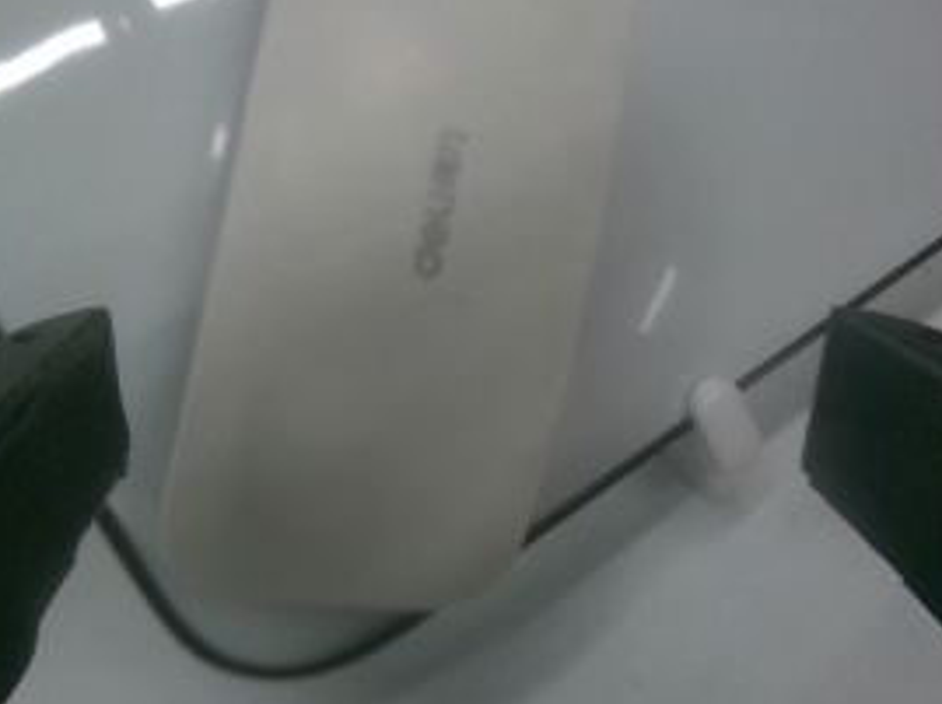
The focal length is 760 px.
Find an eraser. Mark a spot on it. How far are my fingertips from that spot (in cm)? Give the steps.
Where the fingertips would meet: at (454, 334), depth ≈ 11.2 cm
Eraser: at (414, 222), depth ≈ 11.2 cm
Ahead = object depth - fingertip depth = 11.2 - 11.2 = 0.0 cm
Right of the fingertips ≈ -0.6 cm
Down from the fingertips ≈ -1.7 cm
Straight-line distance = √(ahead² + right² + down²) = √(0.0² + (-0.6)² + (-1.7)²) = 1.8 cm
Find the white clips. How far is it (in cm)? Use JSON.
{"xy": [723, 429], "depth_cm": 16.0}
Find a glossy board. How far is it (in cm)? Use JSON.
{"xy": [870, 43], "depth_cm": 17.4}
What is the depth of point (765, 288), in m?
0.17
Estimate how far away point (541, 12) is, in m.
0.12
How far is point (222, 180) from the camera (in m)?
0.13
